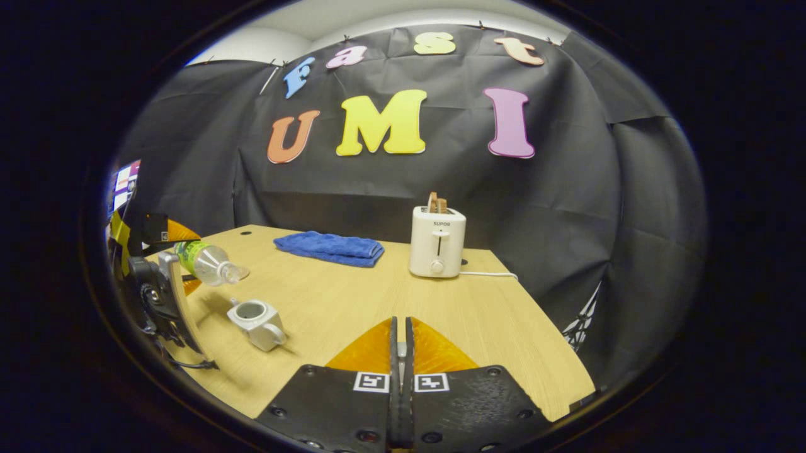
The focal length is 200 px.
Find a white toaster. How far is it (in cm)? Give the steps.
Position in the image: (437, 228)
Opposite edges: (411, 240), (463, 244)
Span in the image = √((463 - 411)² + (244 - 240)²) = 52 px
Real span ≈ 12.2 cm
Distance from the camera = focal length · real span / span in the image = 200 · 12.2 / 52 = 46.9 cm
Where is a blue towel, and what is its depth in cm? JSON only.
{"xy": [345, 250], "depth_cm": 56.4}
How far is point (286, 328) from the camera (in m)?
0.237
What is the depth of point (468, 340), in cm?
24.5
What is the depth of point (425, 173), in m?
0.655
